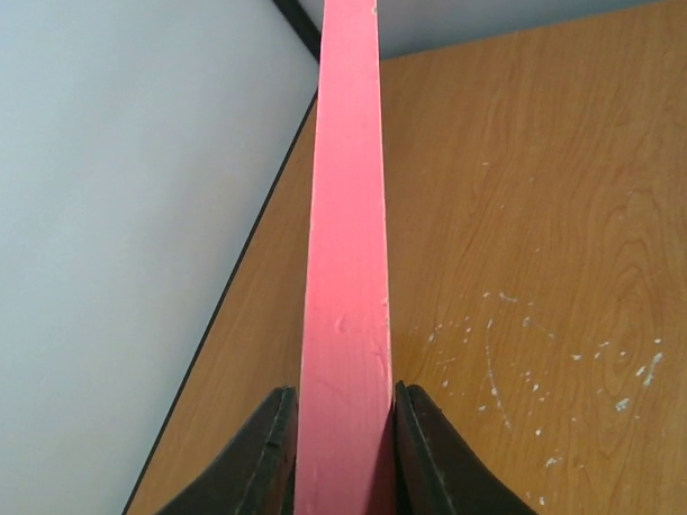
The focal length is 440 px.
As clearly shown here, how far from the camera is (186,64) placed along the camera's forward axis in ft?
2.23

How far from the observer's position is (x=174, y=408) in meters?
0.71

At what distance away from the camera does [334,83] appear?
0.12 metres

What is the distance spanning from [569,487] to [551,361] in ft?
0.36

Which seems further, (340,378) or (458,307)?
(458,307)

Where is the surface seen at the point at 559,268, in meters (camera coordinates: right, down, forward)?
(0.230, 0.011, 0.468)

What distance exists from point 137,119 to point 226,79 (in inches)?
7.08

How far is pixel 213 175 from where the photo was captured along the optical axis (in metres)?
0.74

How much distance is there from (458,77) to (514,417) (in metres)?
0.50

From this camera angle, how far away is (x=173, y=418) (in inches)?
26.74

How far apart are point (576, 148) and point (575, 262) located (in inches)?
5.86

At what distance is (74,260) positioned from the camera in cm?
58.1

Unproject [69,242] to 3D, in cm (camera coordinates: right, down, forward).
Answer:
(-36.3, -2.0, 57.4)

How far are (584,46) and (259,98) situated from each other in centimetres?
52.0

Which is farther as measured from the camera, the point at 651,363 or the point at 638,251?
the point at 638,251

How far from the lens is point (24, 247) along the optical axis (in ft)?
1.75

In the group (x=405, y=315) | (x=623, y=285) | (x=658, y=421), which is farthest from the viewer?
(x=405, y=315)

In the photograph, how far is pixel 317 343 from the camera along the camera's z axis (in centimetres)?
8.7

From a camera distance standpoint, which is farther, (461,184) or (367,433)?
(461,184)

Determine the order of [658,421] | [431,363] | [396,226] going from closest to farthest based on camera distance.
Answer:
[658,421]
[431,363]
[396,226]

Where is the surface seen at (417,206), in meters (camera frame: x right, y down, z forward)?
(0.102, -0.070, 0.607)

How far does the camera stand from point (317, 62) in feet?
2.97

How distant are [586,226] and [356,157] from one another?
0.45 meters
